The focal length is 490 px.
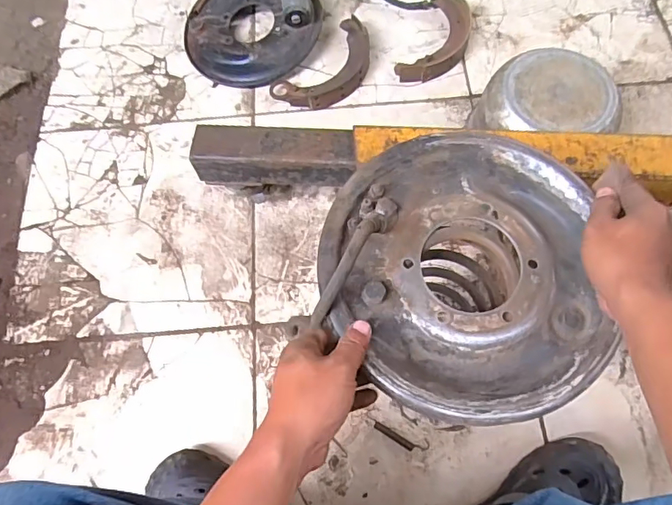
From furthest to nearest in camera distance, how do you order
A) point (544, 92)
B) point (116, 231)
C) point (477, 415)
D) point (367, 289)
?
point (116, 231) → point (544, 92) → point (367, 289) → point (477, 415)

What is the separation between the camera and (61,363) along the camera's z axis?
74.4cm

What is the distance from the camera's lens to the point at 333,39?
37.16 inches

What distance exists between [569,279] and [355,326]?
8.03 inches

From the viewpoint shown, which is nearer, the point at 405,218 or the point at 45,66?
the point at 405,218

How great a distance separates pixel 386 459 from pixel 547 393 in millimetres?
332

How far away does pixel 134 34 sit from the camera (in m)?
0.97

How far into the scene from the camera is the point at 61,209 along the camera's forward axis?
838mm

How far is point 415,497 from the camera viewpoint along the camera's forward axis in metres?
0.64

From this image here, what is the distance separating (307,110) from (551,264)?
1.891 ft

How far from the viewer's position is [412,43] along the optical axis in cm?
93.7

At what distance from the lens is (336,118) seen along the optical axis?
0.89 meters

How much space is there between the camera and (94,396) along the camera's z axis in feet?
2.35

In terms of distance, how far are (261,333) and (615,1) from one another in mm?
923

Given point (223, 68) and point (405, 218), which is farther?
point (223, 68)

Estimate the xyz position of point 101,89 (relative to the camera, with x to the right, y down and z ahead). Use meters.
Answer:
(-0.446, -0.310, 0.931)

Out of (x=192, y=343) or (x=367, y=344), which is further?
(x=192, y=343)

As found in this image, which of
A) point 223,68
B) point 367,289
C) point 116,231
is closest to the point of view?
point 367,289

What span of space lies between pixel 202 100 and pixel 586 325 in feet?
2.50

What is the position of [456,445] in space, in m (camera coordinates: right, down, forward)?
(0.167, 0.267, 0.665)

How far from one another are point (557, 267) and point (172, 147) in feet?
2.28

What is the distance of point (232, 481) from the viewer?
0.30m

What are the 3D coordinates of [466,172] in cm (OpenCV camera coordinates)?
(12.9, -7.9, 48.0)
